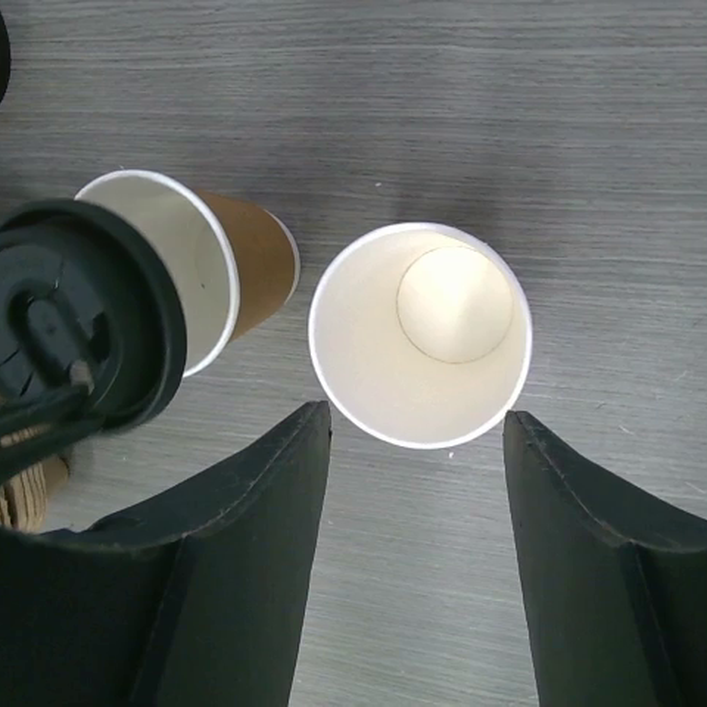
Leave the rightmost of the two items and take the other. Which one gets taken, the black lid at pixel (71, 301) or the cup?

The black lid

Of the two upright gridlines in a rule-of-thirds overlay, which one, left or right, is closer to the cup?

Left

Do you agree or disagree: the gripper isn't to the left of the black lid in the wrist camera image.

Agree

